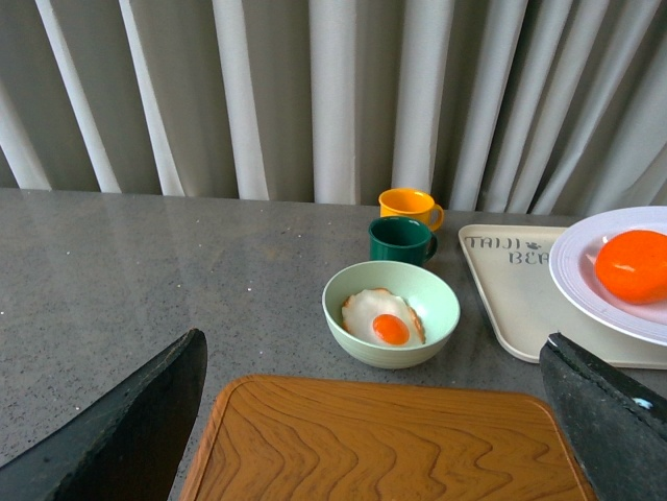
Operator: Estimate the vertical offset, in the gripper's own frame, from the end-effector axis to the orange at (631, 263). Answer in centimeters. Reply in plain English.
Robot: The up/down move of the end effector in its own frame that lines it up with the orange at (631, 263) is 14.6 centimeters down.
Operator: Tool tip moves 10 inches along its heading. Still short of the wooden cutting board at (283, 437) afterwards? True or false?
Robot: False.
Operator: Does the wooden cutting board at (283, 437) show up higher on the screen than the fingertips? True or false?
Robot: False.
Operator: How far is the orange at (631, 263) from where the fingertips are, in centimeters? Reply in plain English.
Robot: Straight-line range from the fingertips to the orange at (631, 263): 43.2 centimeters.
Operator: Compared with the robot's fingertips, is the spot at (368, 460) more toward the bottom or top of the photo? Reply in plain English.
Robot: The spot at (368, 460) is nearer the bottom of the photo than the robot's fingertips.
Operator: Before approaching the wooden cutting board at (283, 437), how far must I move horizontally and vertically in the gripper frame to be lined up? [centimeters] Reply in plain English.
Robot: To line the gripper up with the wooden cutting board at (283, 437) in its own frame, it should move 4.6 centimeters left and 21.1 centimeters down.
